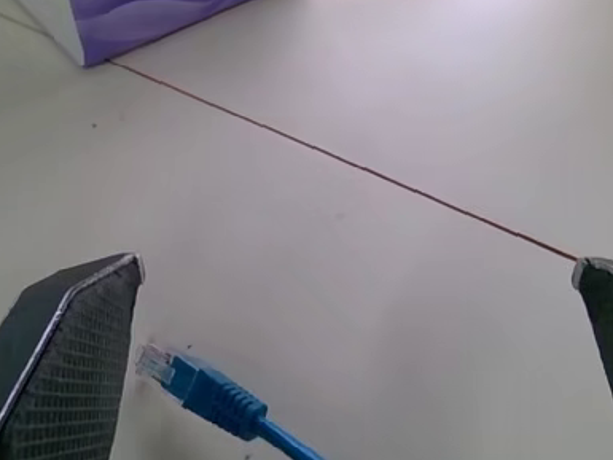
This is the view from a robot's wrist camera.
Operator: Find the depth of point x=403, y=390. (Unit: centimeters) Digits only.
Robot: 15.6
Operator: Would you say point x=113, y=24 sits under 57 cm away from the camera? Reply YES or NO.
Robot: YES
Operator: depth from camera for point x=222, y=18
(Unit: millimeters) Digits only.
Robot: 260
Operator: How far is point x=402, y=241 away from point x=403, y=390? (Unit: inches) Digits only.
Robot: 2.0
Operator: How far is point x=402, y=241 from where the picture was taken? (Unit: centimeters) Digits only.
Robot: 19.2
